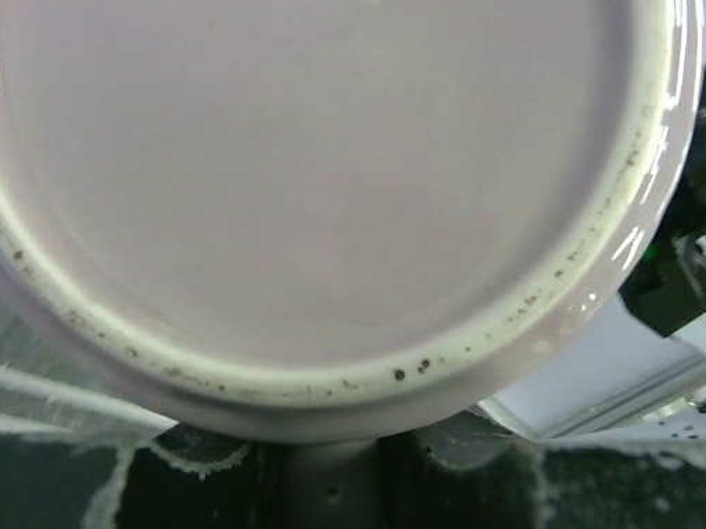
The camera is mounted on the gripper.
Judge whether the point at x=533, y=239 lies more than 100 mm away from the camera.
No
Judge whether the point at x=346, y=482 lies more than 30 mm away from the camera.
Yes
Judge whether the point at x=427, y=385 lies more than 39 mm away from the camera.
Yes
